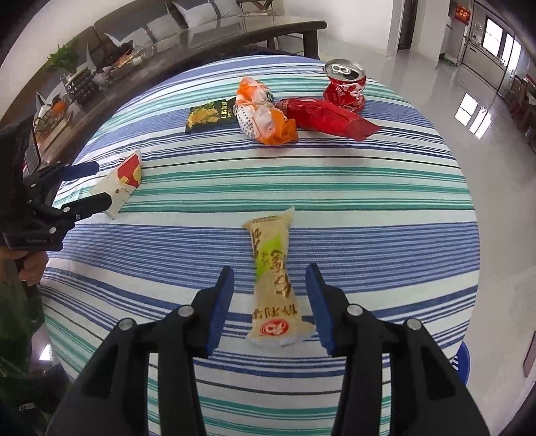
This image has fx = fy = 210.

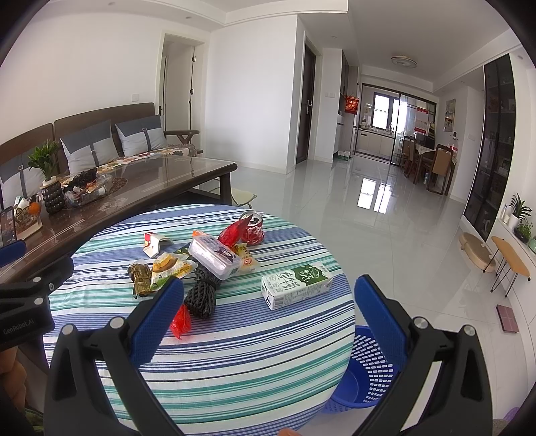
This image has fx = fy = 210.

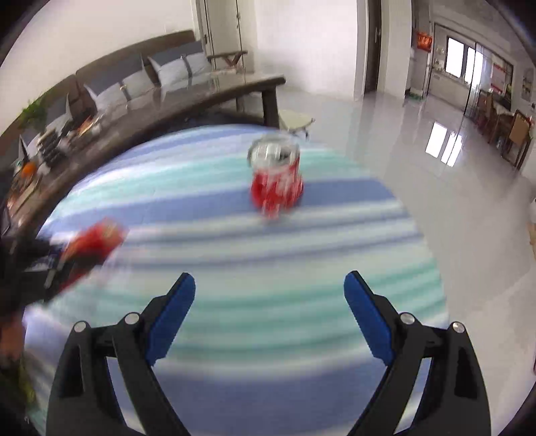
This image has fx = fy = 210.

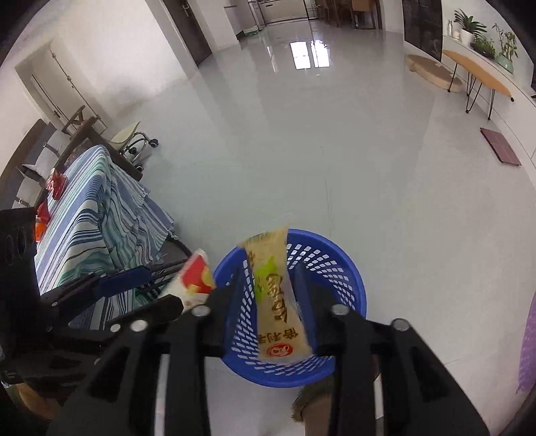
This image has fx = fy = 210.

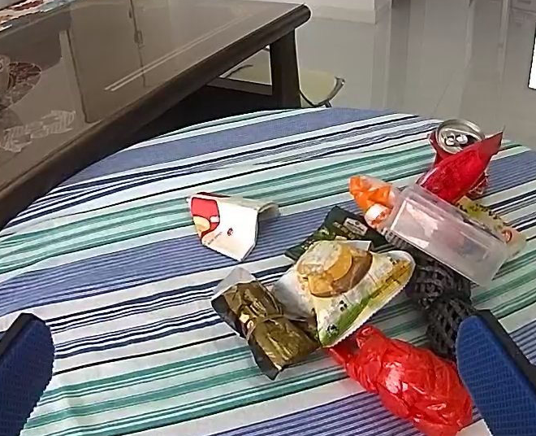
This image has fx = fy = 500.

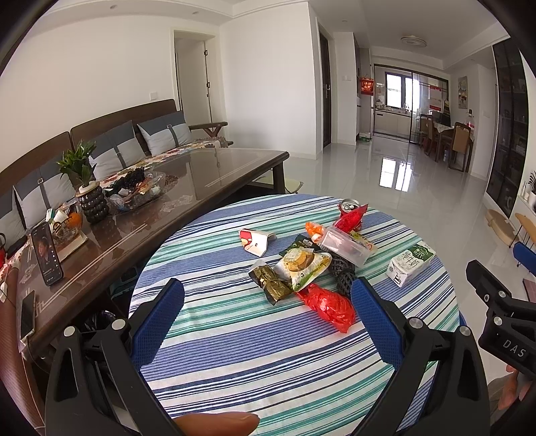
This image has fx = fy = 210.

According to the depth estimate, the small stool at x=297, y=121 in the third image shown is 94 cm from the camera.
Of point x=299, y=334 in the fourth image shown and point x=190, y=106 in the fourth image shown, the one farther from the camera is point x=190, y=106 in the fourth image shown.
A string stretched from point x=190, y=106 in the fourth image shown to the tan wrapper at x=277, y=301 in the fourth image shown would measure 172 cm.
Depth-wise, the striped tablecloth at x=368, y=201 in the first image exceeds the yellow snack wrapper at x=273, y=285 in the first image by 4 cm.
